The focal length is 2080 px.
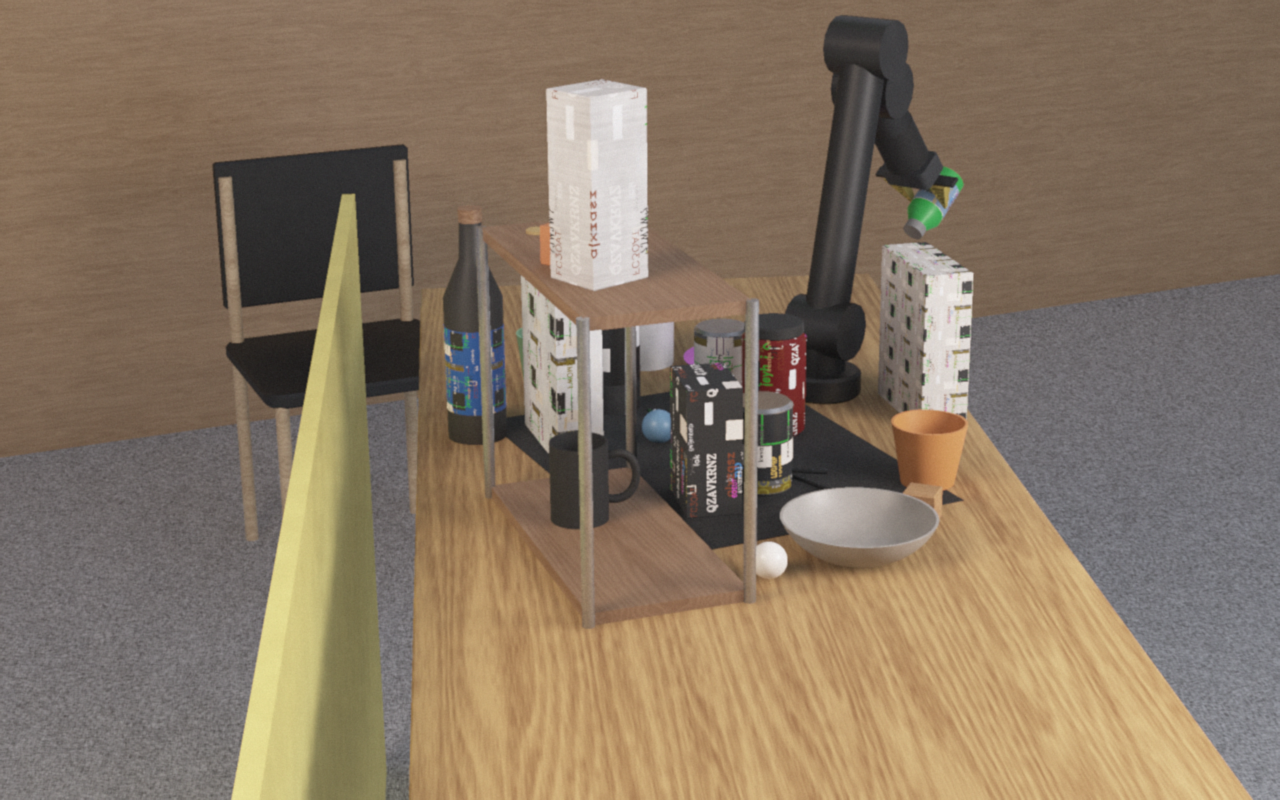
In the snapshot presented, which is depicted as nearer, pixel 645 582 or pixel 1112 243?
pixel 645 582

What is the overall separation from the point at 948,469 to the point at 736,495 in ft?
0.870

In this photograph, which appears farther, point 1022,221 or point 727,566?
point 1022,221

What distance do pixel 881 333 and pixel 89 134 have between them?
109.38 inches

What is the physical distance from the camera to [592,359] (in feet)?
8.355

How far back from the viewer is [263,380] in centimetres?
421.8

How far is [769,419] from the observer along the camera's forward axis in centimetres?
244.2

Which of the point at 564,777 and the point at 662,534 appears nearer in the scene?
the point at 564,777

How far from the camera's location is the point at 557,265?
85.03 inches

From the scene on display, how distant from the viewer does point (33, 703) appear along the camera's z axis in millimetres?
3883

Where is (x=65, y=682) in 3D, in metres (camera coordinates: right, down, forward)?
(-1.095, 0.538, 3.964)

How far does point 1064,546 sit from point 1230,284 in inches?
172.98

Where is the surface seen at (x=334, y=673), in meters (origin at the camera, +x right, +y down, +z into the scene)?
(-0.349, 0.313, 2.377)

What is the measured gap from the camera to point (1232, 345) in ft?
19.316

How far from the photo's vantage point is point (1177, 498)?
479.9 centimetres

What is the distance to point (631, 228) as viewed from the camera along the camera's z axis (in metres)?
2.139

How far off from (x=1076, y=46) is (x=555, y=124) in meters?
4.203
